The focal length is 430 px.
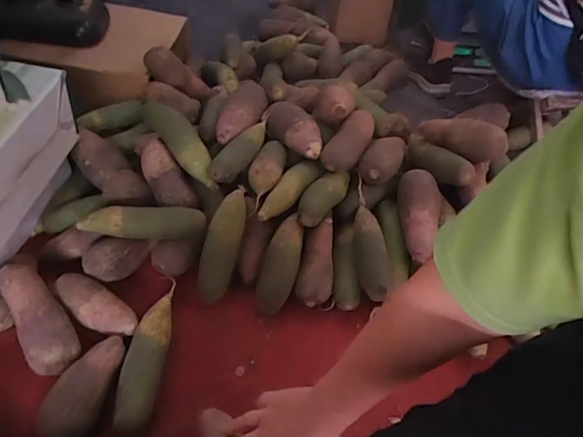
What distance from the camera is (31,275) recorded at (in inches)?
25.74

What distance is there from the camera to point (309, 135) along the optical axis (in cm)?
82.8

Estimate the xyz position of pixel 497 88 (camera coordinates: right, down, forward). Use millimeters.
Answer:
(682, -430, 1414)

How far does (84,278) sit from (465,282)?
2.012 feet

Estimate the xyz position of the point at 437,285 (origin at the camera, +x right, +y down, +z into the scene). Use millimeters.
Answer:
(117, 54, 342)

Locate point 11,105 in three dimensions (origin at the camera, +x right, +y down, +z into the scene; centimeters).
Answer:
(-42.7, -17.3, 65.2)

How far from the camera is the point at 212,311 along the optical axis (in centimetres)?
73.5

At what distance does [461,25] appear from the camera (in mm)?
1367

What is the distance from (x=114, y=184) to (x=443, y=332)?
2.026ft

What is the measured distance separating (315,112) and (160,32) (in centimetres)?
52.1

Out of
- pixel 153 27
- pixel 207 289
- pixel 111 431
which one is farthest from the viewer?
pixel 153 27

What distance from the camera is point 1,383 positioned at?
0.668 meters

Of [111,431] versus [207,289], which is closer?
[111,431]

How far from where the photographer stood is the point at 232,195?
0.762 m

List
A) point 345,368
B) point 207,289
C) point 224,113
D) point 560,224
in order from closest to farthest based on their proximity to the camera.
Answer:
point 560,224
point 345,368
point 207,289
point 224,113

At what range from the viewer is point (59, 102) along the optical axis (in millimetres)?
725

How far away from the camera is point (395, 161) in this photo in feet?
2.733

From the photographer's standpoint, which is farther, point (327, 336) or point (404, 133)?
point (404, 133)

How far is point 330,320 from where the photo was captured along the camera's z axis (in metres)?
0.747

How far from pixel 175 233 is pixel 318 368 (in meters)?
0.331

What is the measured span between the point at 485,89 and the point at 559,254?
133.4 cm

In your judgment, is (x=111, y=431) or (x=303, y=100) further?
(x=303, y=100)

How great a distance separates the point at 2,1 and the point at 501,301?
1211mm
